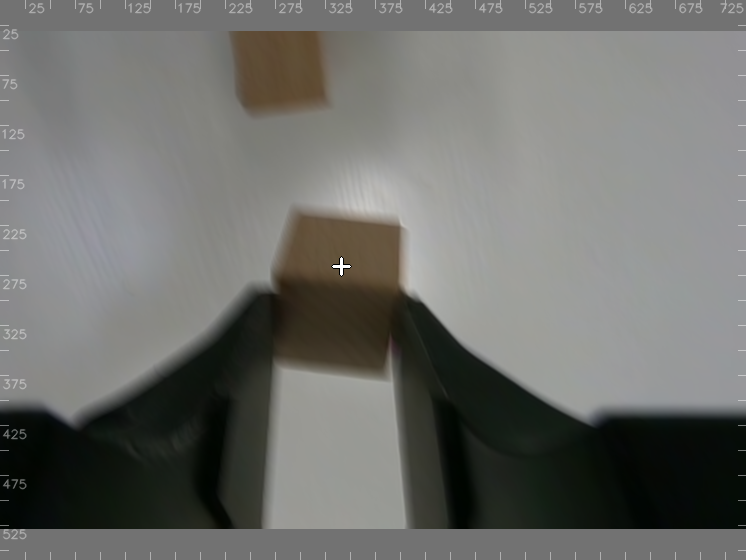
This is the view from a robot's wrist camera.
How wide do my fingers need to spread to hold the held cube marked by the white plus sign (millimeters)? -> 29 mm
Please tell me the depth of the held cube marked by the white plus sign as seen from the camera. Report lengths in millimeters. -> 140 mm
